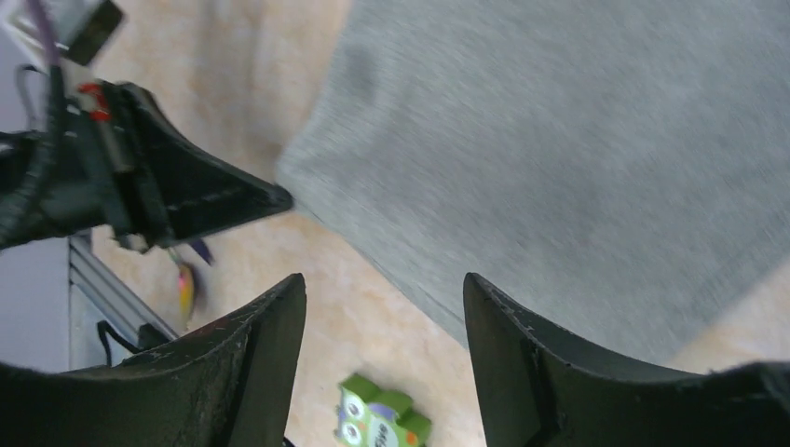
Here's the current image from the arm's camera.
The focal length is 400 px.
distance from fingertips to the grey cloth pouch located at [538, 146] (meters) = 0.11
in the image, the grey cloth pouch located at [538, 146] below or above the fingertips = above
